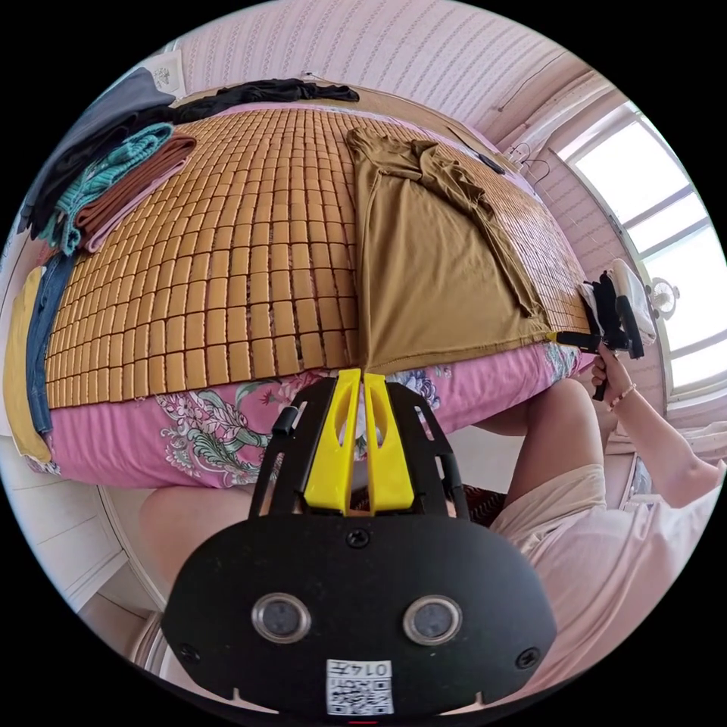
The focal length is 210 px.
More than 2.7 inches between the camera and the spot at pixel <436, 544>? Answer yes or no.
No.
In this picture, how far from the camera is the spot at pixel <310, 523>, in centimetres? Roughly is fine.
Approx. 5 centimetres.
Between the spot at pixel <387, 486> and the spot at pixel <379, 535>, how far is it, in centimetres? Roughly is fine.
Approx. 2 centimetres.
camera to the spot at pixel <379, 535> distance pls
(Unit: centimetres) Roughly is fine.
Approx. 5 centimetres.
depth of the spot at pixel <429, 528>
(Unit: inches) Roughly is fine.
Approx. 2 inches.
